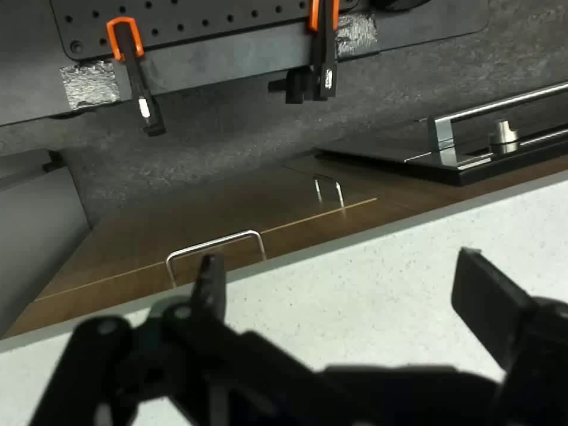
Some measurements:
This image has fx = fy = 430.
<question>What's the range from the camera to the spot at (397, 39)?</question>
<answer>18.7 inches</answer>
<question>is the spot at (470, 56) more distant from the lens than the spot at (238, 394)
Yes or no?</question>
<answer>Yes</answer>
<question>Nearer to camera: the spot at (464, 167), or the spot at (489, 333)?</question>
<answer>The spot at (489, 333)</answer>
<question>Depth estimate for the spot at (85, 89), please.</question>
<answer>16.2 inches</answer>
